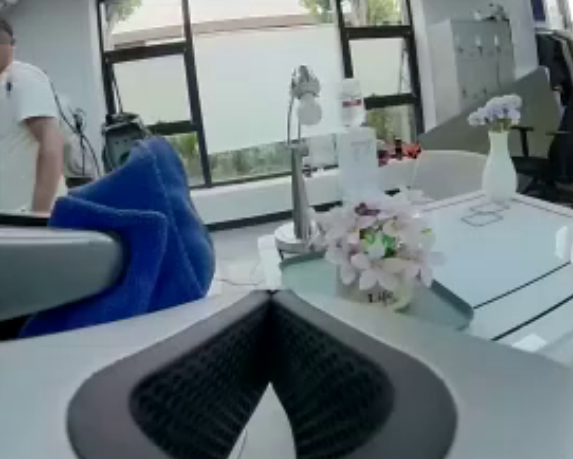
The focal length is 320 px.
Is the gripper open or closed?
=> The gripper appears closed.
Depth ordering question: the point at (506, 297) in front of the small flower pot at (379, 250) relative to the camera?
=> no
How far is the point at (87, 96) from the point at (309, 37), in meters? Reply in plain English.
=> Approximately 2.33 m.
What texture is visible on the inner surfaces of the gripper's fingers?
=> The inner surfaces have a dark, bumpy, grid-like texture.
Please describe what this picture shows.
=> A gripper-mounted camera looks out over a bright room with large windows, where a blue cloth, a lamp and flower arrangements can be seen and a person in a white shirt stands at the left.
